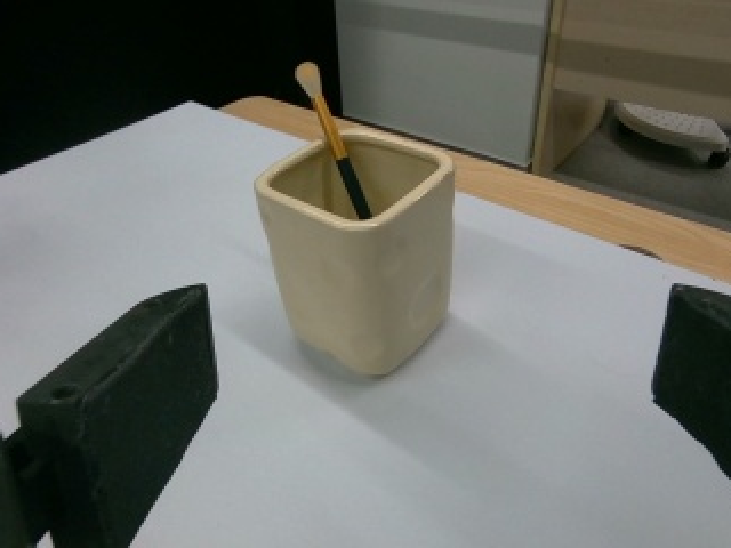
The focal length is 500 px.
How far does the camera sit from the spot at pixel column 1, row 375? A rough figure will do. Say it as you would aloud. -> Thirty centimetres.
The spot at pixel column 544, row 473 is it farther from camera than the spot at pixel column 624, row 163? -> No.
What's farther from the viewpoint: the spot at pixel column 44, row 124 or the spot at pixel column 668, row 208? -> The spot at pixel column 668, row 208.
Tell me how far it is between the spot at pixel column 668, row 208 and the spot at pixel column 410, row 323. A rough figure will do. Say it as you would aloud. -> One hundred forty-six centimetres.
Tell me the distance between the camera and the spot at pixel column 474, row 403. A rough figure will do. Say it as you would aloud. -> Twenty-six centimetres.
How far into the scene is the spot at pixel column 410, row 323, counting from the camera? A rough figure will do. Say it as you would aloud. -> Twenty-six centimetres.
